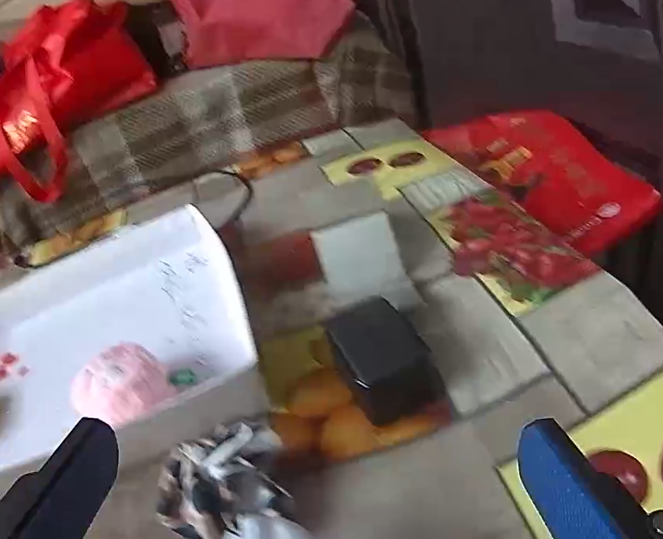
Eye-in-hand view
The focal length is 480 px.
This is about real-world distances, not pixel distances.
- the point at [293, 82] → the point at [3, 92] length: 479 millimeters
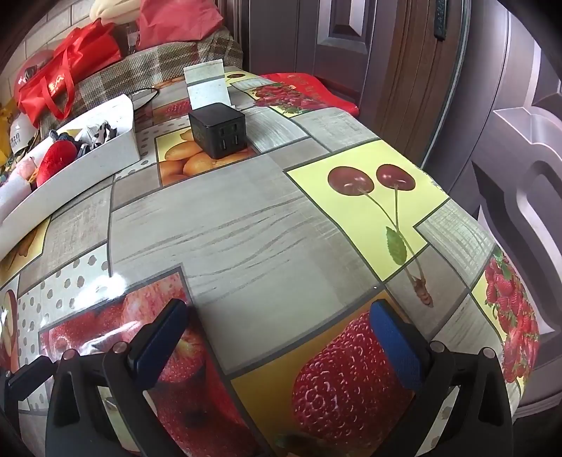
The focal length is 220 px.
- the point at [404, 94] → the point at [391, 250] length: 282 millimeters
